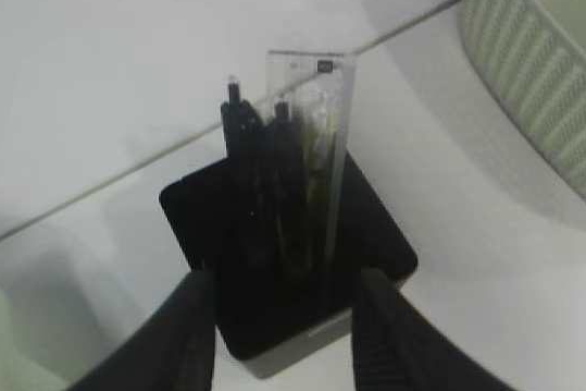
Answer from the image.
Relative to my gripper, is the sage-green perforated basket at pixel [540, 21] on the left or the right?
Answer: right
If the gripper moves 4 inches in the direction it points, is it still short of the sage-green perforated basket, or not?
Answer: Yes
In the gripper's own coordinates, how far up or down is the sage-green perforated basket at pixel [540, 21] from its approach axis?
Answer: 1.8 inches up
